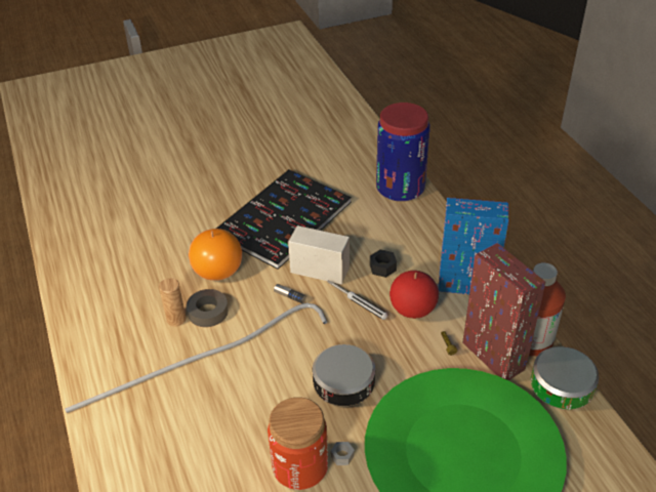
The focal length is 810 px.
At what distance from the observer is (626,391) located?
7.179 feet

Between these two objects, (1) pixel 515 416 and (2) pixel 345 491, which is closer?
(2) pixel 345 491

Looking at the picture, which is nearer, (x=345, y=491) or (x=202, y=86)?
(x=345, y=491)

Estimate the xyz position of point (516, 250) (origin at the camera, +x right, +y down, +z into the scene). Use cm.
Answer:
(60.5, 1.5, 260.0)

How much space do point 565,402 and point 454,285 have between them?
0.812 ft

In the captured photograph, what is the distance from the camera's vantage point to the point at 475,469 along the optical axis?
39.46 inches

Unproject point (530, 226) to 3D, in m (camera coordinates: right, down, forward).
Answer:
(0.672, -0.066, 2.685)

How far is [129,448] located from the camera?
103.9cm

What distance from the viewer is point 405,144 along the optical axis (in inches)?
51.20

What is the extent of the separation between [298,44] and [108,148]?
51.5 cm

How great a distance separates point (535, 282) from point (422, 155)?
399 mm

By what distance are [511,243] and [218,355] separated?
1664 millimetres

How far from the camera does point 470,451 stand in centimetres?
102.2

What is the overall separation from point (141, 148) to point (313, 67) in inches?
16.75

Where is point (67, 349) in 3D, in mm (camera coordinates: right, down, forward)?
(-375, 148, 1163)

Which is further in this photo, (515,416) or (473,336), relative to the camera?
(473,336)

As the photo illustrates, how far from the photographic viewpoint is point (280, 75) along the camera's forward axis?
1700 mm

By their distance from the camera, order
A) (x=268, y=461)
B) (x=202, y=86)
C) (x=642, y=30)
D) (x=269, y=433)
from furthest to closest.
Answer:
(x=642, y=30), (x=202, y=86), (x=268, y=461), (x=269, y=433)

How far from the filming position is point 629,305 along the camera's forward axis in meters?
2.415

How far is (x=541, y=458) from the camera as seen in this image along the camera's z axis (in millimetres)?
1005

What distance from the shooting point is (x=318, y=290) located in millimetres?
1239

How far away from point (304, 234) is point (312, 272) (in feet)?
0.202

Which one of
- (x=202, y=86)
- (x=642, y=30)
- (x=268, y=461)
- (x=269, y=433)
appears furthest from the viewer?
(x=642, y=30)
